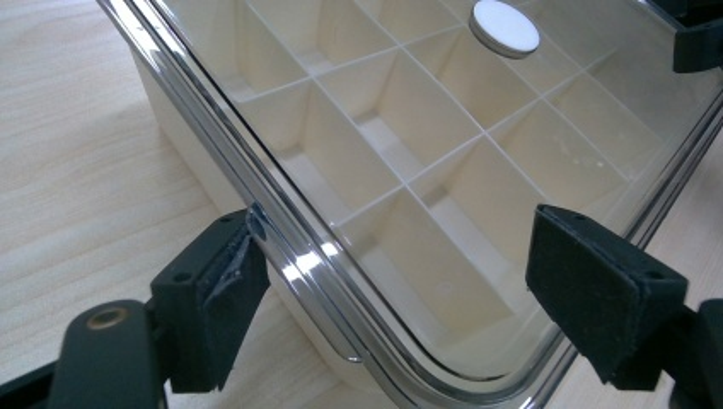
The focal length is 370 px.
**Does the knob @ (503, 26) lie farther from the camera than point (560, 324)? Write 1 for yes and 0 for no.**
1

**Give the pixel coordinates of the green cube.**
I don't see the green cube anywhere in the frame.

